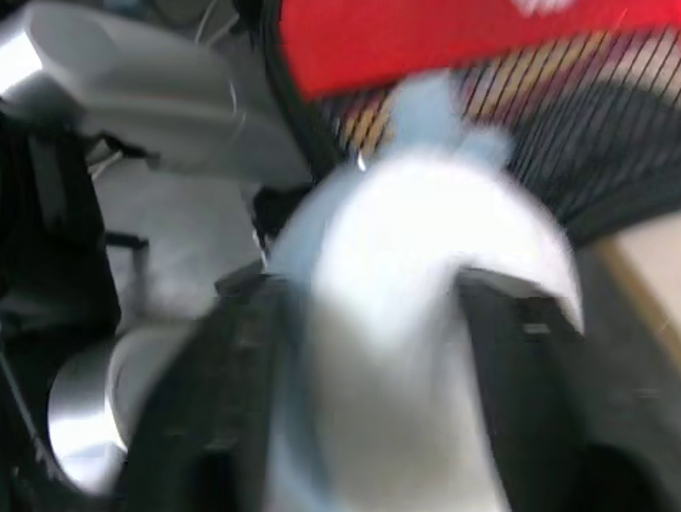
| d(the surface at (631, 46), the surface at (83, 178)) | 266 millimeters |
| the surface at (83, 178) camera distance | 302 millimeters |
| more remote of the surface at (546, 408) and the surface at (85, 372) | The surface at (85, 372) |
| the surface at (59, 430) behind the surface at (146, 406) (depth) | 205 millimeters |
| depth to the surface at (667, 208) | 185 millimeters |
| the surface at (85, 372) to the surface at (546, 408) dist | 268 millimeters |
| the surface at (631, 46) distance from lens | 189 millimeters |
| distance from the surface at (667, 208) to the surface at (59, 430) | 278 millimeters |
